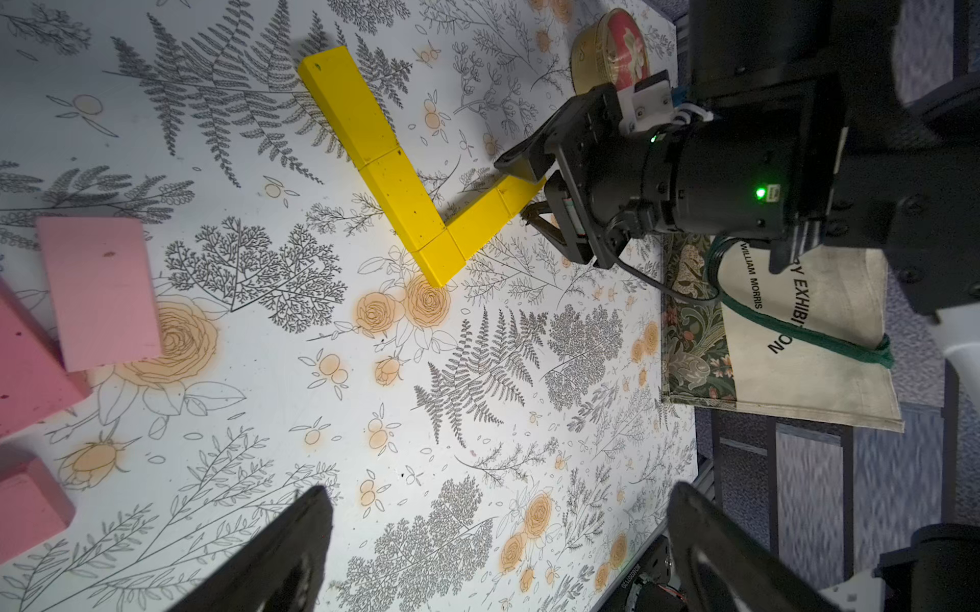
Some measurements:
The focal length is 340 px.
The horizontal and vertical correction to target the pink block at (97,262) is 6.6 inches to the left and 1.5 inches up.
The image puts the pink block at (97,262) at a depth of 5.7 inches.
